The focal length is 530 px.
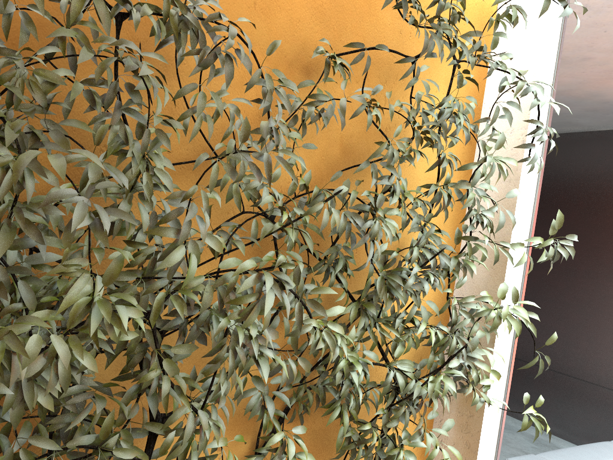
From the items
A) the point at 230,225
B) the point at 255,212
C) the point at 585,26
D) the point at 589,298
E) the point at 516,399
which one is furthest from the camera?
the point at 516,399

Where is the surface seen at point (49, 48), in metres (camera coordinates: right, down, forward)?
(-0.60, -0.43, 1.25)

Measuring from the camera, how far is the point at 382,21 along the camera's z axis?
6.66 ft

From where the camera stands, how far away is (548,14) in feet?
7.17

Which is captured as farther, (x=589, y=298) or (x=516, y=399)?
(x=516, y=399)

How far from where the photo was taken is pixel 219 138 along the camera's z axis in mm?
1708

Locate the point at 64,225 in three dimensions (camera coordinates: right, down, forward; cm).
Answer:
(-62, -1, 135)

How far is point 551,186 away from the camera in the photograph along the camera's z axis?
551 cm

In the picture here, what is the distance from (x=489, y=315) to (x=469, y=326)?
1.39 feet

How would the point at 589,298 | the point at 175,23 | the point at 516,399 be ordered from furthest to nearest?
the point at 516,399 > the point at 589,298 > the point at 175,23

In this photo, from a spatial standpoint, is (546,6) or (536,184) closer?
(546,6)

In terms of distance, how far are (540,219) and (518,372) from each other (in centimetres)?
162

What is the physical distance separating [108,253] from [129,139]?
403 mm

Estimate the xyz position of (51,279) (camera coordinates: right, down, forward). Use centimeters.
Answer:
(-61, 12, 127)

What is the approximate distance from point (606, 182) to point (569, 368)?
1814mm

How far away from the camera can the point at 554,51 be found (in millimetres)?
2228

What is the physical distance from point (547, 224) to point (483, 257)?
3.98m

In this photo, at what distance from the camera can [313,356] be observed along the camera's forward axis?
186 cm

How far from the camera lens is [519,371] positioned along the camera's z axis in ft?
18.2

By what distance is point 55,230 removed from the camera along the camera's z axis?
1467mm

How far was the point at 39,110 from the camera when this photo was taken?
1.16 meters

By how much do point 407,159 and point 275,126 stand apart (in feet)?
1.56
